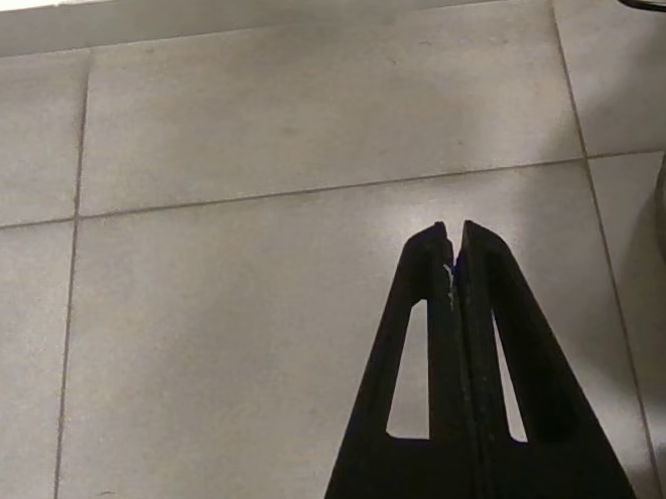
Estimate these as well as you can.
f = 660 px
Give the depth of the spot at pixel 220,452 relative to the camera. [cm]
66.6 cm.
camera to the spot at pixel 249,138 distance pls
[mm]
792 mm.
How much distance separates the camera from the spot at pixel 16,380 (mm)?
723 mm.
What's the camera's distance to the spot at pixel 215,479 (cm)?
65.7 cm.
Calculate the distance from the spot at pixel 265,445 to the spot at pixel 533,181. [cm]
40.3 cm.
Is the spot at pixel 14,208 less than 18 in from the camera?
No.
